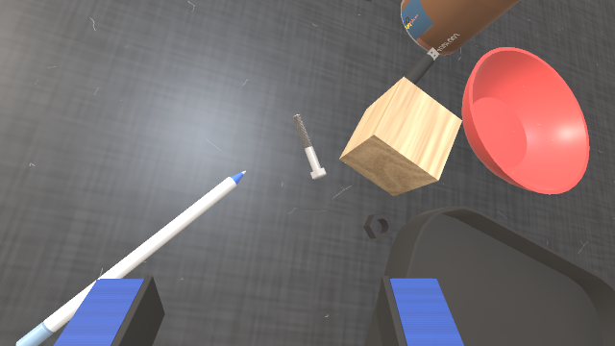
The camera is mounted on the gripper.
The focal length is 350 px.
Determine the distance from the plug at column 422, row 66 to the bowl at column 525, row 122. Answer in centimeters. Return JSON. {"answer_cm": 11.5}
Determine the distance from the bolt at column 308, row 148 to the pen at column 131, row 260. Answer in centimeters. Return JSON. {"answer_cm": 12.1}
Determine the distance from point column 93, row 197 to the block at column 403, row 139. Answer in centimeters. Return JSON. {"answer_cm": 17.5}
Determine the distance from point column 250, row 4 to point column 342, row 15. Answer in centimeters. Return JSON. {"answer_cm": 7.4}
